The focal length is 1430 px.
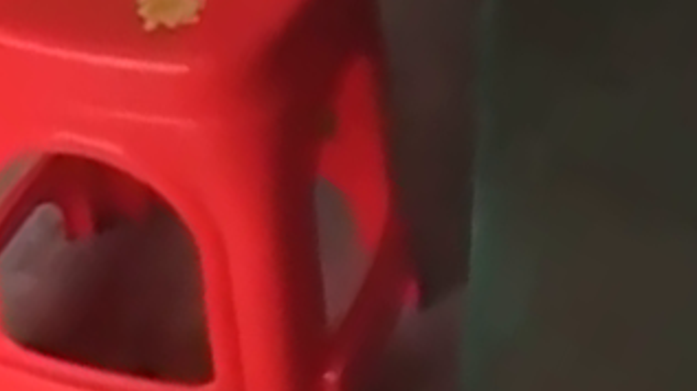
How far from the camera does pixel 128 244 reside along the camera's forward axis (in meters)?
1.65

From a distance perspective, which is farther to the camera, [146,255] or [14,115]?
[146,255]

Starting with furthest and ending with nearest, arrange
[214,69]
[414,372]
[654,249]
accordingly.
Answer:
1. [414,372]
2. [214,69]
3. [654,249]

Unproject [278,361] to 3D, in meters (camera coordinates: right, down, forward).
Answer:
(-0.062, 0.146, 1.260)

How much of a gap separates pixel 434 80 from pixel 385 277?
59.0cm

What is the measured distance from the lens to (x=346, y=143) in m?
1.46

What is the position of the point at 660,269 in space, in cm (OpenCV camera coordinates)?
(15.2, 3.6, 69.1)

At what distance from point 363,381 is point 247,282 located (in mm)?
232

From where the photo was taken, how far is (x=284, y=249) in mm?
1210

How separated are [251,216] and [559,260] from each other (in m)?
0.48

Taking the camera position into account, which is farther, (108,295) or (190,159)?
(108,295)

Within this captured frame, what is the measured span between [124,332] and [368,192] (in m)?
0.35

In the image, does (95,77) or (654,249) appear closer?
(654,249)

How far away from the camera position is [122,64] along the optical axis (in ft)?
3.61

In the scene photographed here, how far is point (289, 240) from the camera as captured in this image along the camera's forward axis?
1217 mm

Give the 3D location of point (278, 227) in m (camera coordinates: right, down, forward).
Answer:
(-0.058, 0.027, 1.193)

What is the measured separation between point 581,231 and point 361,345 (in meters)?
0.70

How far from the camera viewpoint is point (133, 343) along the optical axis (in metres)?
1.65

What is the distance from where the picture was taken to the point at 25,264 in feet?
5.52

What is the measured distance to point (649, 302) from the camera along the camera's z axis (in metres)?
0.69

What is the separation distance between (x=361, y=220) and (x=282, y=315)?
0.31 metres

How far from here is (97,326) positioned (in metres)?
1.66

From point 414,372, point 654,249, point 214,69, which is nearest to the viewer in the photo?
point 654,249
